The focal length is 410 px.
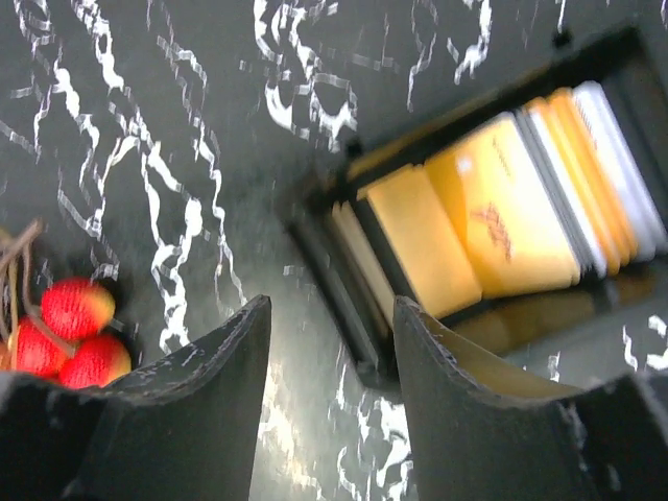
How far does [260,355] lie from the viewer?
0.128 metres

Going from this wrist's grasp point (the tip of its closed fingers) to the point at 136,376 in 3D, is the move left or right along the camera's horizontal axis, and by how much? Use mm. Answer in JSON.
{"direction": "left", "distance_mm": 37}

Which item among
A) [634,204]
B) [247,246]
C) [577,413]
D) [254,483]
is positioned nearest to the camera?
[577,413]

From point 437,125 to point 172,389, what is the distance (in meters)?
0.175

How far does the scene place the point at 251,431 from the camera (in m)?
0.114

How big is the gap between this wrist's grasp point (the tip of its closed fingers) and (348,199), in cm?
10.5

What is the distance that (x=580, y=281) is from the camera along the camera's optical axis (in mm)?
196

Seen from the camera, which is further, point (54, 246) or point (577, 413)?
point (54, 246)

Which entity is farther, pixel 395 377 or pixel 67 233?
pixel 67 233

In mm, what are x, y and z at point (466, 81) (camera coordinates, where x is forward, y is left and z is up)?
(233, -73, 99)

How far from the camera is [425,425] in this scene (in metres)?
0.099

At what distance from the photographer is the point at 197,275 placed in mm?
269

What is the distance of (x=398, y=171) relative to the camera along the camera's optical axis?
0.238 m

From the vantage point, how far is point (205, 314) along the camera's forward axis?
0.272 m

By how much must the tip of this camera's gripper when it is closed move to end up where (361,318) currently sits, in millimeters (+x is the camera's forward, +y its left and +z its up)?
(59, -14, -13)

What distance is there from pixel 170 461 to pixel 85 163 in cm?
27.0

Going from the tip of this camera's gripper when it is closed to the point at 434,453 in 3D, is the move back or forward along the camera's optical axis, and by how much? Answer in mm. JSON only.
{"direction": "back", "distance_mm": 59}

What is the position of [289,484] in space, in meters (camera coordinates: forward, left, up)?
(0.279, 0.033, -0.158)

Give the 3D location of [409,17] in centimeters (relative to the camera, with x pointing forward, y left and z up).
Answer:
(23.3, -4.1, 13.7)

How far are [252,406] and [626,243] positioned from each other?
17.8cm

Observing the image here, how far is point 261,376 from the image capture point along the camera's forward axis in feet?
0.427

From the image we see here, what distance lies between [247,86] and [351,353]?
0.172 metres

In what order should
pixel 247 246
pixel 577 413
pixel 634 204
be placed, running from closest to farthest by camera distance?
pixel 577 413
pixel 634 204
pixel 247 246

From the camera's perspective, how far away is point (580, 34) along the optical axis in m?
0.223

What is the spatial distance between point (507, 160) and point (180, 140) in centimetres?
19.5

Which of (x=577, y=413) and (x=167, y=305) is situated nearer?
(x=577, y=413)

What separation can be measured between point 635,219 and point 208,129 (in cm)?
23.7
